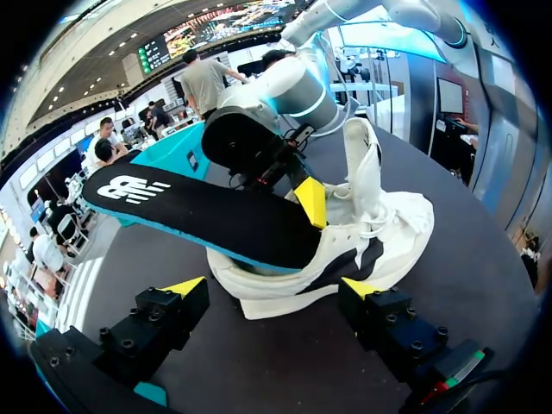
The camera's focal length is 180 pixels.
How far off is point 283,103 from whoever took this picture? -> 10.3 inches.
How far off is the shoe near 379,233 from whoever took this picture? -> 6.1 inches.
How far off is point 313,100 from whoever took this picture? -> 10.2 inches.
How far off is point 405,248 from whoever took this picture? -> 6.2 inches.
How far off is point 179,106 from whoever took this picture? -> 155.1 inches.
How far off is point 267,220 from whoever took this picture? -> 5.5 inches.
